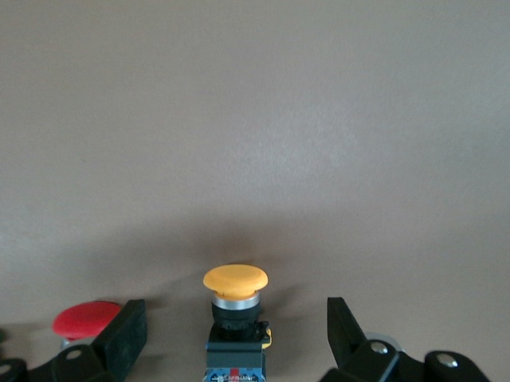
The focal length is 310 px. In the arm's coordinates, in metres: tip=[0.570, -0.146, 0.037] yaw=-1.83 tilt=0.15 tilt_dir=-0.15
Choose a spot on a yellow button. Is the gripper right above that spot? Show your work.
Yellow button: at (235, 280)
Going straight down, the gripper lands at: (239, 292)
Error right in the image ≈ -0.003 m
Error up in the image ≈ 0.006 m
Image right, in the arm's axes = (cos(yaw), sin(yaw)) = (cos(-1.83), sin(-1.83)) = (-0.256, -0.967)
Image up, in the arm's axes = (-sin(yaw), cos(yaw)) = (0.967, -0.256)
Move = error right × image right + error up × image up = -0.003 × (-0.256, -0.967) + 0.006 × (0.967, -0.256) = (0.007, 0.001) m
New position = tip + move = (0.570, -0.146) + (0.007, 0.001) = (0.577, -0.145) m
Distance to move = √(0.007² + 0.001²) = 0.007 m
Lined up (within 0.02 m)? 0.007 < 0.02, so yes
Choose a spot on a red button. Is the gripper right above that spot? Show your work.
Red button: at (84, 319)
Going straight down, the gripper lands at: (239, 292)
Error right in the image ≈ -0.098 m
Error up in the image ≈ -0.019 m
Image right, in the arm's axes = (cos(yaw), sin(yaw)) = (cos(-1.83), sin(-1.83)) = (-0.256, -0.967)
Image up, in the arm's axes = (-sin(yaw), cos(yaw)) = (0.967, -0.256)
Move = error right × image right + error up × image up = -0.098 × (-0.256, -0.967) + (-0.019) × (0.967, -0.256) = (0.007, 0.100) m
New position = tip + move = (0.570, -0.146) + (0.007, 0.100) = (0.577, -0.046) m
Distance to move = √(0.007² + 0.100²) = 0.100 m
Lined up (within 0.02 m)? 0.100 ≥ 0.02, so no
